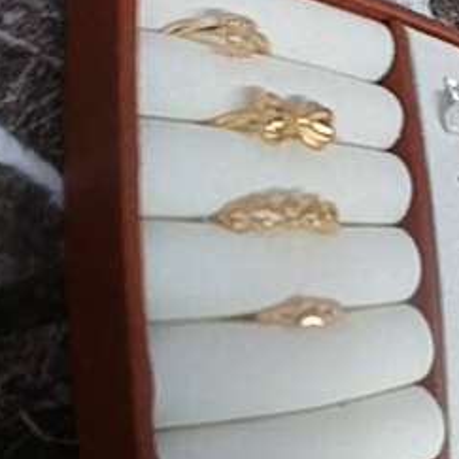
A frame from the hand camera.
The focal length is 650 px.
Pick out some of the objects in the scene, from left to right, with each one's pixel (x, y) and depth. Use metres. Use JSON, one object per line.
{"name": "gold ring", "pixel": [237, 36], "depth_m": 0.096}
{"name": "gold ring", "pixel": [271, 118], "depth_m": 0.098}
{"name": "gold ring", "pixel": [272, 210], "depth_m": 0.097}
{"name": "gold ring", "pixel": [305, 312], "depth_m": 0.098}

